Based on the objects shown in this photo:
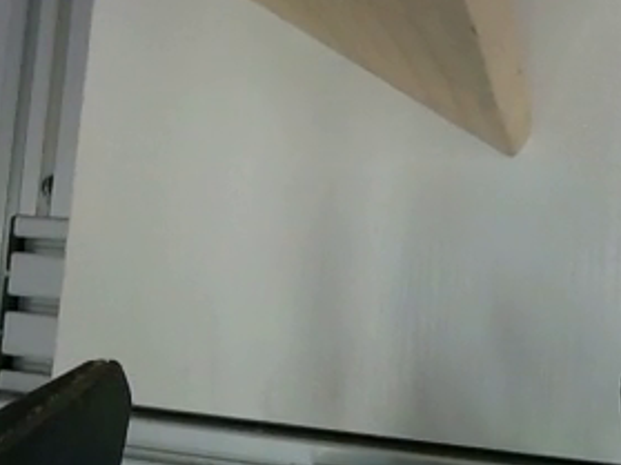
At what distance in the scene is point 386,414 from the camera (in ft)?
1.205

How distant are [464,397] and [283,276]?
0.311ft

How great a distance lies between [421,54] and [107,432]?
17.8cm

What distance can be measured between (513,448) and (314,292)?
10.7 centimetres

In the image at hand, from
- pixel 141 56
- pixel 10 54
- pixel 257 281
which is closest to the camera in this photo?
pixel 257 281

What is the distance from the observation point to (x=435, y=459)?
358 millimetres

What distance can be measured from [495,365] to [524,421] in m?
0.026

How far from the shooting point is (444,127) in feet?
1.225

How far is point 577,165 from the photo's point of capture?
355 mm

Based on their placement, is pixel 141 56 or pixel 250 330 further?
pixel 141 56

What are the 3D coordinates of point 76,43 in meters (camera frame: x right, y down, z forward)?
(-0.116, -0.094, 0.446)

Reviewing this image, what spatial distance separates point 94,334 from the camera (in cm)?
41.1

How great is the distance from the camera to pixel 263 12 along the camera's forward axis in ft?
1.322

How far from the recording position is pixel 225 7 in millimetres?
409

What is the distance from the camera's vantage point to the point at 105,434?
0.140 m

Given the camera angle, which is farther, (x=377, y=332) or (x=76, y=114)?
(x=76, y=114)

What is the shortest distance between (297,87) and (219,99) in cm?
3.7

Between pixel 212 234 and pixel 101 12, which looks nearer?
pixel 212 234

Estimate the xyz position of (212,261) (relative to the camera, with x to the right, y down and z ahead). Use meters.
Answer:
(-0.044, 0.013, 0.398)

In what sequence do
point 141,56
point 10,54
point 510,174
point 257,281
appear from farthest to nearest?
point 10,54
point 141,56
point 257,281
point 510,174

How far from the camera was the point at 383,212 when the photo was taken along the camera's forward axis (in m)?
0.377

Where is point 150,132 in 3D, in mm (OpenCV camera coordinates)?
(-74, -46, 414)
